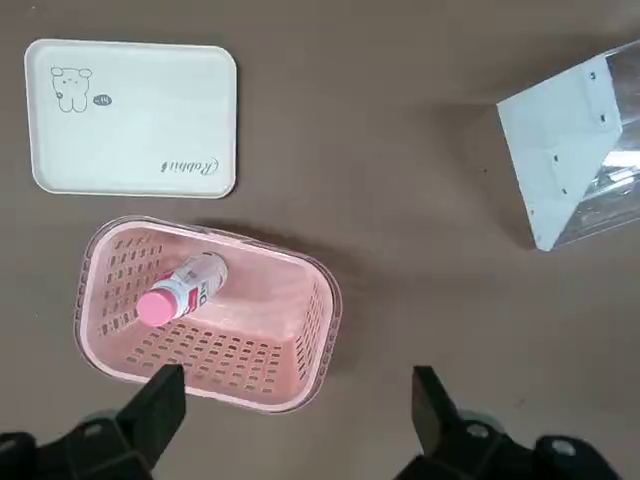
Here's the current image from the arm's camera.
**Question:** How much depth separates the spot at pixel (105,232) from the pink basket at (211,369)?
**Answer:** 8.1 cm

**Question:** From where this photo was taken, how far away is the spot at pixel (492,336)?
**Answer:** 63.4 cm

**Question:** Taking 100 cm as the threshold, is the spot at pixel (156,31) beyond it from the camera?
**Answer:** No

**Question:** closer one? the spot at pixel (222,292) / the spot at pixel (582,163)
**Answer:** The spot at pixel (582,163)

